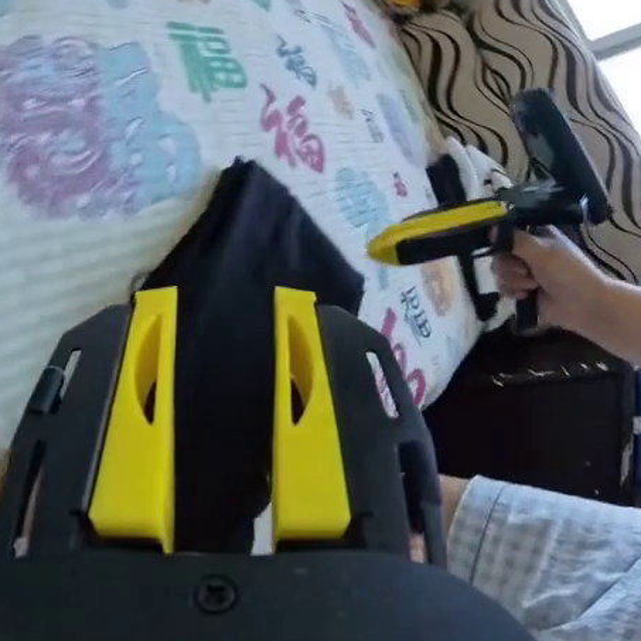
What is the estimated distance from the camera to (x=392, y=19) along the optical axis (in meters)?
0.846

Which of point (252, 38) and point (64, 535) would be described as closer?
point (64, 535)

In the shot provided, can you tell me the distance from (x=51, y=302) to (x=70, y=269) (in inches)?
0.83

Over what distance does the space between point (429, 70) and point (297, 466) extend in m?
1.032

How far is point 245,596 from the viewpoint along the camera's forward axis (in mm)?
48

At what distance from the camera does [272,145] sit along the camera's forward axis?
1.077ft

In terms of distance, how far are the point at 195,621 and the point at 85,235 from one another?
203 mm

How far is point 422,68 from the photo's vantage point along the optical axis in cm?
84.8

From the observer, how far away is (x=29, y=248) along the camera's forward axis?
0.531ft

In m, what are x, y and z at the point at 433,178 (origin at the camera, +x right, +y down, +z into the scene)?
(0.213, -0.248, 0.688)

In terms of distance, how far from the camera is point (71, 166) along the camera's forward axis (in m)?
0.183

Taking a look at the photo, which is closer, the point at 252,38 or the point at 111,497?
the point at 111,497

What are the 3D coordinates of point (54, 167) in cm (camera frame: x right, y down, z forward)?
(-14.5, -8.5, 17.5)

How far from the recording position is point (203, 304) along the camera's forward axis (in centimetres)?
20.8

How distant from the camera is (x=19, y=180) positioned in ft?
0.519

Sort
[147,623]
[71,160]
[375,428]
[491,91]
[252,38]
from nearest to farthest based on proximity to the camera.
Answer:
[147,623] < [375,428] < [71,160] < [252,38] < [491,91]

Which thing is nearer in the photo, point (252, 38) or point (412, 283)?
point (252, 38)

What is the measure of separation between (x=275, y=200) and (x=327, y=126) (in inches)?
7.96

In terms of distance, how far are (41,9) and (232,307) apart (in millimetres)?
246

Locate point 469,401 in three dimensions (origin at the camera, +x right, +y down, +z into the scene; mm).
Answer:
(304, 163, 787)

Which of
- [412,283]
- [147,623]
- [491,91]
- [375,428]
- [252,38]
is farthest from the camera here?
[491,91]

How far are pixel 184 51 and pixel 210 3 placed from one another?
0.311 ft

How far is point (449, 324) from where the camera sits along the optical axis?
0.605 m
